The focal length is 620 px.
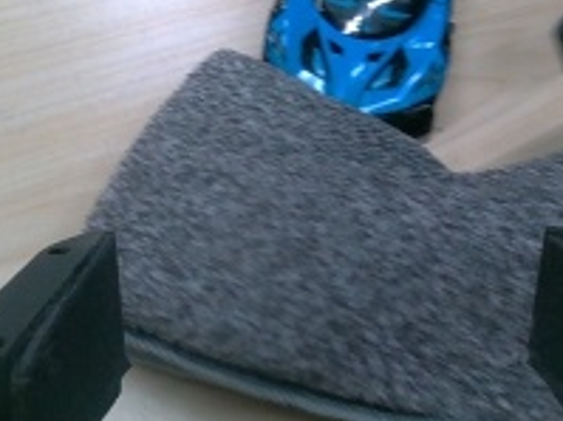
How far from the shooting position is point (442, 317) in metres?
0.175

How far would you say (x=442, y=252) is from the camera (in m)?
0.183

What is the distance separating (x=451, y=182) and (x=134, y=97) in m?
0.116

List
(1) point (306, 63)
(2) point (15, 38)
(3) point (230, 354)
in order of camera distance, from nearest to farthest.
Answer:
1. (3) point (230, 354)
2. (1) point (306, 63)
3. (2) point (15, 38)

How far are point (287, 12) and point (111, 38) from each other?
72 mm

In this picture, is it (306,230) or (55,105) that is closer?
(306,230)

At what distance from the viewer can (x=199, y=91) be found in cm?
20.3

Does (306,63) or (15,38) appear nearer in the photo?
(306,63)

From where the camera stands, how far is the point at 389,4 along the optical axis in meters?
0.230

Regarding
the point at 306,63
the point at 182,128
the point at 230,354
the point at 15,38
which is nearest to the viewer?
the point at 230,354

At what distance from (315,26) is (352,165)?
0.193ft

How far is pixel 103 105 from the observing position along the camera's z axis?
0.724 feet

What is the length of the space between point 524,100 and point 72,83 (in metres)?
0.175

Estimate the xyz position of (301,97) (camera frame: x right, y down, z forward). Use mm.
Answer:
(6, -38, 208)

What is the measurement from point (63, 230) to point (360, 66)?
114 mm

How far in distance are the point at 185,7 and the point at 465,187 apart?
5.43 inches

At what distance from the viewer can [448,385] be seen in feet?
0.545

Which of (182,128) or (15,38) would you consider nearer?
(182,128)

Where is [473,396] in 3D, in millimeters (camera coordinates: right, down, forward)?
(52, 51, 166)

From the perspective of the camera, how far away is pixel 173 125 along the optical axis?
18.5 centimetres

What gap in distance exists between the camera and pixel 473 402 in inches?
6.50

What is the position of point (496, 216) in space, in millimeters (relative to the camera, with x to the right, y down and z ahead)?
(67, 2, 192)

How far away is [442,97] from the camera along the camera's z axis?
242 mm
